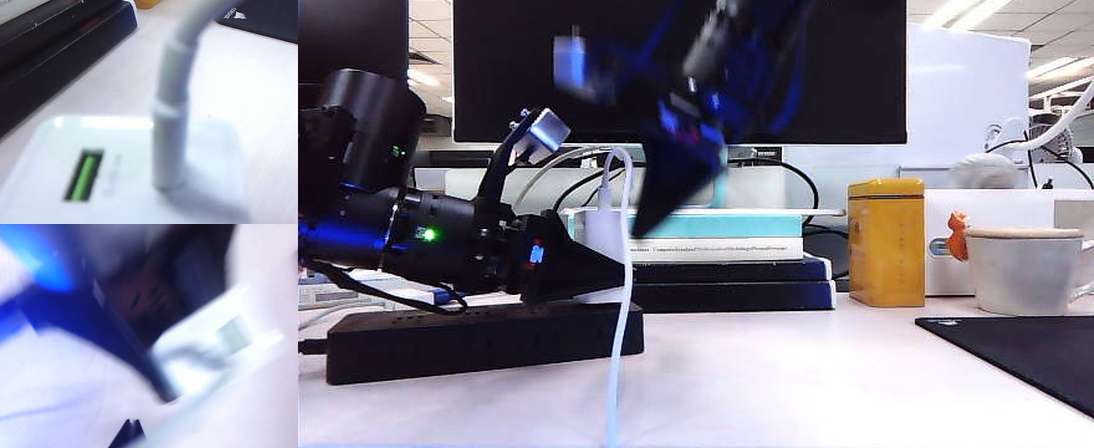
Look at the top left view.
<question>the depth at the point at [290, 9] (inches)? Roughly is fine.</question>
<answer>13 inches</answer>
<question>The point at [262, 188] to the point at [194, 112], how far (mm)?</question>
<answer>69 millimetres</answer>
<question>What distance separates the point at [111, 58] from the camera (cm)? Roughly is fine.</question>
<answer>27 centimetres</answer>
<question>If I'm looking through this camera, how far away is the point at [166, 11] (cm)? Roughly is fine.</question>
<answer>34 centimetres</answer>
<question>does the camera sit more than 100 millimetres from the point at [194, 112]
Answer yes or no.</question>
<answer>yes</answer>
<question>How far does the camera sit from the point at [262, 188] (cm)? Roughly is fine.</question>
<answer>18 centimetres</answer>
